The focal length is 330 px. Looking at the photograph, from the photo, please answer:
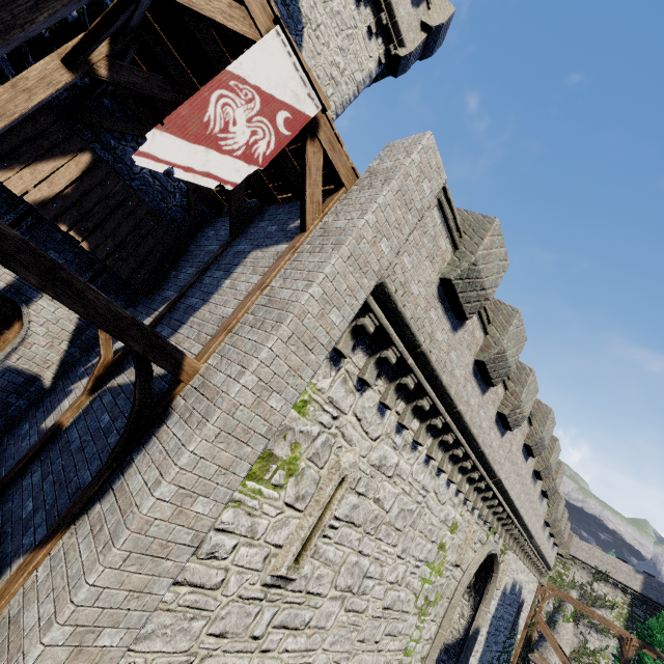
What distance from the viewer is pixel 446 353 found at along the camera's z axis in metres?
7.54

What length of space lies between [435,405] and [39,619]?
7.11m

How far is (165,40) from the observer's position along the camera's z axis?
5.99 metres

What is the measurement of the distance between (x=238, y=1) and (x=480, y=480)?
13.3 meters

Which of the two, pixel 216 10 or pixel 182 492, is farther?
pixel 216 10

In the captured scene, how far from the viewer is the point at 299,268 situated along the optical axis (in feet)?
16.8

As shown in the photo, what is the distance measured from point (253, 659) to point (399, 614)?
18.2 feet

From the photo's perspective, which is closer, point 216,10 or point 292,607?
point 216,10

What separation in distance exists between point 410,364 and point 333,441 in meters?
2.15

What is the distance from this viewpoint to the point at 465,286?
6.82 metres

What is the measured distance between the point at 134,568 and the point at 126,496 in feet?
2.44

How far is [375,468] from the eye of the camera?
289 inches

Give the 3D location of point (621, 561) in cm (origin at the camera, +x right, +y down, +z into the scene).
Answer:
(4045, 3206, 4631)

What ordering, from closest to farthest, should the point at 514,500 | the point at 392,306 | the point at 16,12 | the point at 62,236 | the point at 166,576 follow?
the point at 16,12
the point at 166,576
the point at 392,306
the point at 62,236
the point at 514,500

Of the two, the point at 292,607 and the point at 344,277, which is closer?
the point at 344,277

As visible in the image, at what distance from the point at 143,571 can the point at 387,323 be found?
188 inches

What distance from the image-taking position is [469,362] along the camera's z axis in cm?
846

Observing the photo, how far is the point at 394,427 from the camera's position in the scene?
7.57m

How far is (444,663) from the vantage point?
14992 millimetres

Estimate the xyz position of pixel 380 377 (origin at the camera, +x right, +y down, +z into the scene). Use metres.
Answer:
(0.99, 0.93, 6.84)

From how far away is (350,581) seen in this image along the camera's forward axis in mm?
7480

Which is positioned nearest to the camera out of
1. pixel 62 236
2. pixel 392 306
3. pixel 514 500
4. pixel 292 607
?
pixel 392 306

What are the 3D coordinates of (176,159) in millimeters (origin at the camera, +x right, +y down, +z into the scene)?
(-1830, -2038, 3916)
